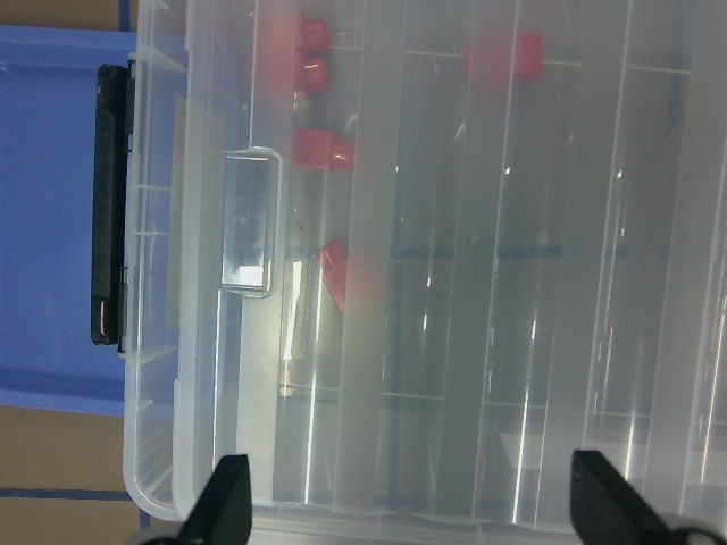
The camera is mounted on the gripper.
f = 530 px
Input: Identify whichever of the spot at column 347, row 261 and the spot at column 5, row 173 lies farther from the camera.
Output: the spot at column 5, row 173
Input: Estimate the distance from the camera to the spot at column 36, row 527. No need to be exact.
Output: 0.51 m
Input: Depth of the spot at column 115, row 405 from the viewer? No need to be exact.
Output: 0.48 m
